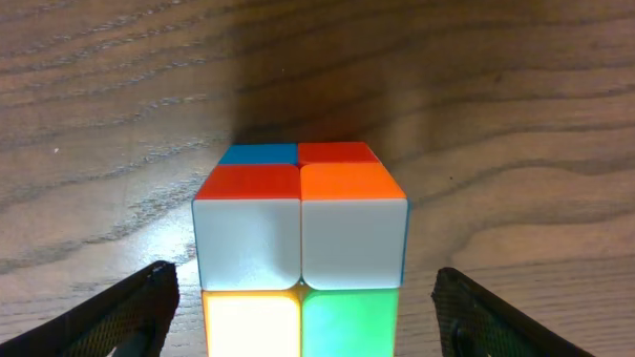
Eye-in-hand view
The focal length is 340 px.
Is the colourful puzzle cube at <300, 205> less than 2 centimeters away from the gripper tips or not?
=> no
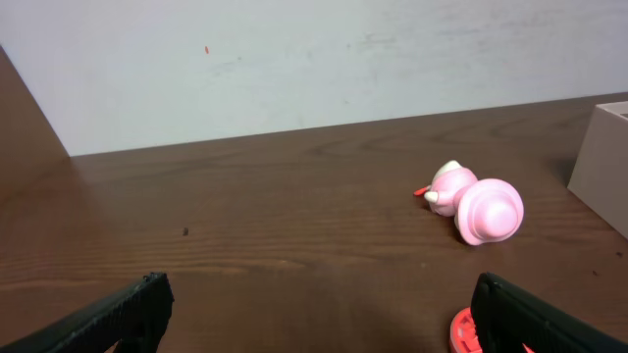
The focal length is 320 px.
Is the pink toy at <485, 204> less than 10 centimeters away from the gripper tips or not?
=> no
